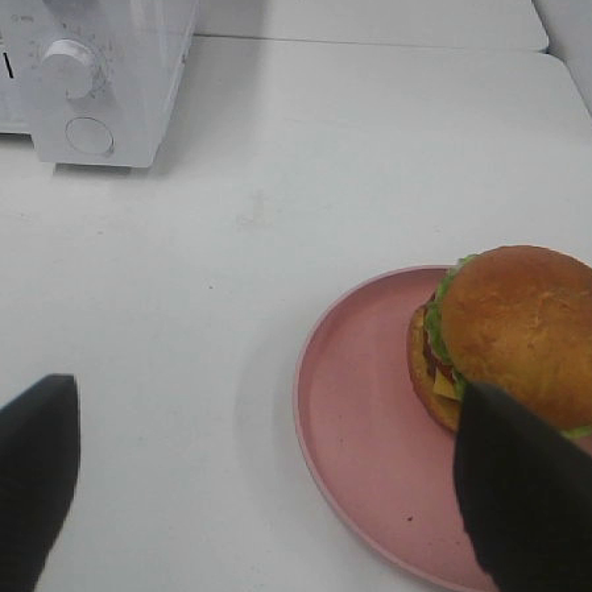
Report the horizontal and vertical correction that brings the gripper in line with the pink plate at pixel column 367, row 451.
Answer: Right: 57 millimeters; down: 166 millimeters.
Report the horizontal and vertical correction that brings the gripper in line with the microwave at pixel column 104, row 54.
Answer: Left: 109 millimeters; up: 38 millimeters.
